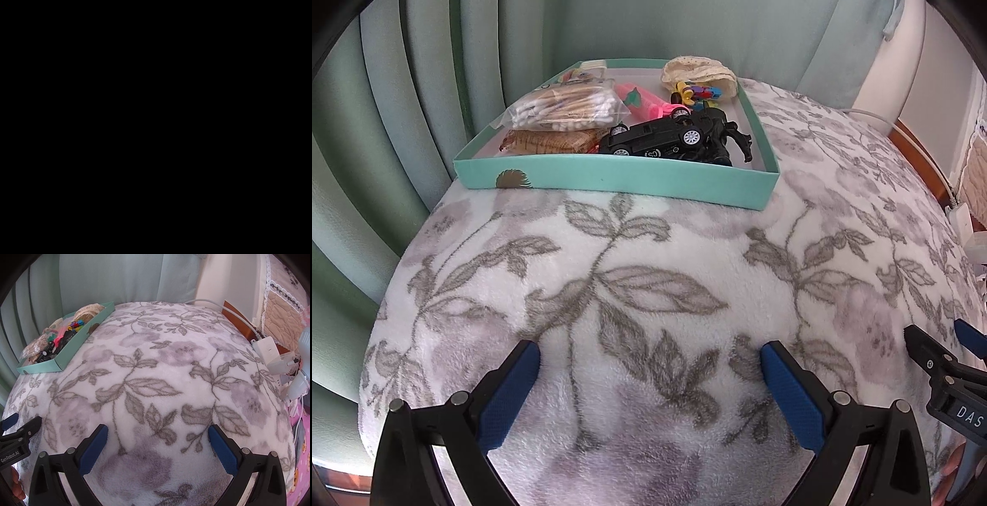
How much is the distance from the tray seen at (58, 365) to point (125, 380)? 12.8 centimetres
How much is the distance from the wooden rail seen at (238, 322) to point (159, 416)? 34.5 centimetres
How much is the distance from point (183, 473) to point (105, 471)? 7.0 centimetres
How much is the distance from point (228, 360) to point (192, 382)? 8.5 centimetres
